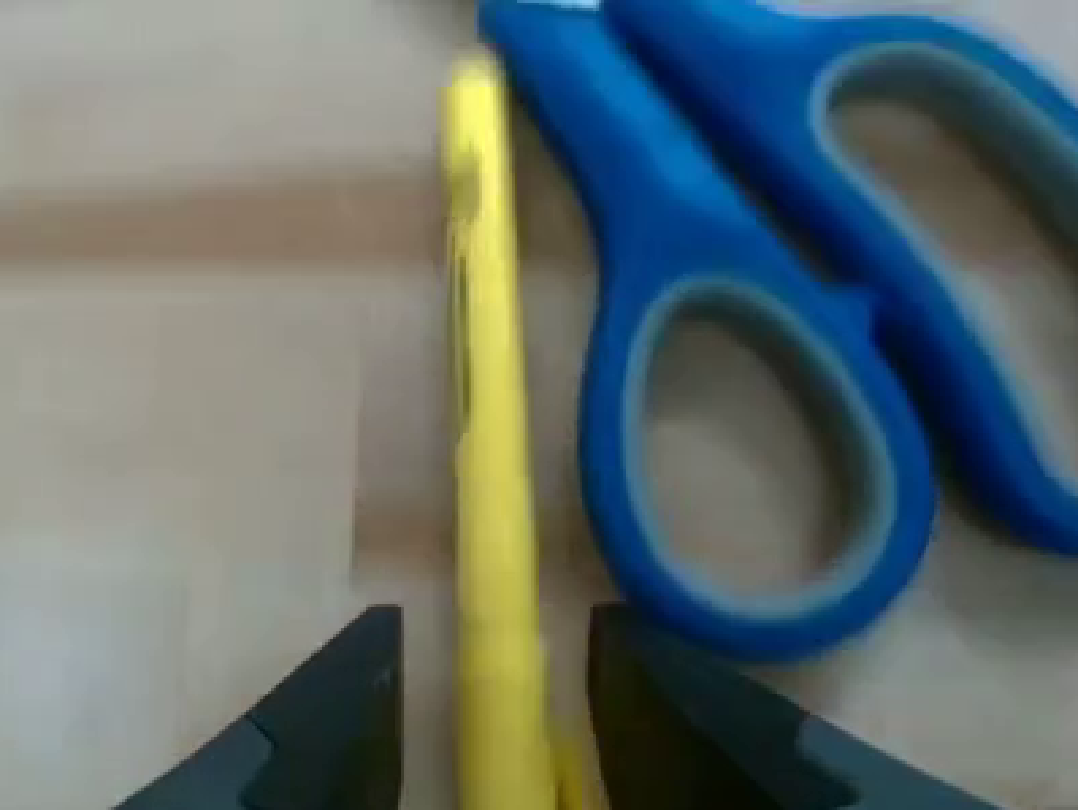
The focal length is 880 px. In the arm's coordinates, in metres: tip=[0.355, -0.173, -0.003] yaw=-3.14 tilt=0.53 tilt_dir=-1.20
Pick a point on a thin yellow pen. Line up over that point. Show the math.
Thin yellow pen: pixel (486, 407)
Going straight down, the gripper lands at: (511, 636)
Error right in the picture ≈ -0.002 m
Error up in the picture ≈ 0.027 m
Picture right, in the arm's axes = (cos(yaw), sin(yaw)) = (cos(-3.14), sin(-3.14)) = (-1.000, -0.002)
Picture up, in the arm's axes = (-sin(yaw), cos(yaw)) = (0.002, -1.000)
Move = error right · picture right + error up · picture up = -0.002 · (-1.000, -0.002) + 0.027 · (0.002, -1.000) = (0.002, -0.027) m
New position = tip + move = (0.355, -0.173) + (0.002, -0.027) = (0.357, -0.200) m
Length of the move = √(0.002² + (-0.027)²) = 0.027 m
Lined up before moving (within 0.02 m)? 0.027 ≥ 0.02, so no
